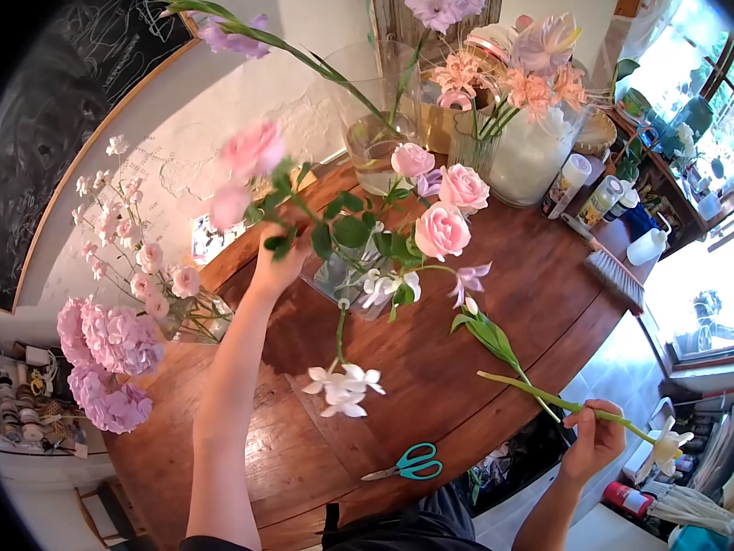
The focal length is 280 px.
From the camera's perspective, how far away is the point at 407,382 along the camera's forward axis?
2.005ft

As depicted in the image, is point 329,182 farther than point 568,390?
No

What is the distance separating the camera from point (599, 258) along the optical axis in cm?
57.2

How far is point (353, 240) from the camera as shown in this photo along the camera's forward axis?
307 millimetres

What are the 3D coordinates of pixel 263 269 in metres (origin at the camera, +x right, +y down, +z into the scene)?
(-0.127, -0.008, 0.330)

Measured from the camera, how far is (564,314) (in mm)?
592

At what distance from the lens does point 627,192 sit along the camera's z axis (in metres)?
0.503

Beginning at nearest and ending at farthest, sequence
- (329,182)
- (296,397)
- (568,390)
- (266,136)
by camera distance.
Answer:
(266,136) < (296,397) < (329,182) < (568,390)

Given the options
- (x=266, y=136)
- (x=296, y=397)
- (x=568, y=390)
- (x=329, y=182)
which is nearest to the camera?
(x=266, y=136)

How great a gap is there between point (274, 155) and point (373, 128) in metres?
0.651

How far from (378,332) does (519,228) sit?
0.466m

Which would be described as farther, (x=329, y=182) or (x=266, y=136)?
(x=329, y=182)

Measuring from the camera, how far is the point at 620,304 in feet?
1.781

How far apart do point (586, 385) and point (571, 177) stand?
1222 millimetres

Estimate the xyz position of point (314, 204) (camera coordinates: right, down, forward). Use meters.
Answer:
(-0.157, -0.212, 0.824)

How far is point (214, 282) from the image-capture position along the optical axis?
81.7cm

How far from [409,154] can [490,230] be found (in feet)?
1.472

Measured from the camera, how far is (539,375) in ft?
1.774

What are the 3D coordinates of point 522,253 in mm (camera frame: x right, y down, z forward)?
(408, -62, 663)

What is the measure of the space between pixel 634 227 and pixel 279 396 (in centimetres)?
119.7

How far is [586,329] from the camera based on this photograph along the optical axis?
0.558 metres

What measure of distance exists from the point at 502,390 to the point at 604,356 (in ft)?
3.764
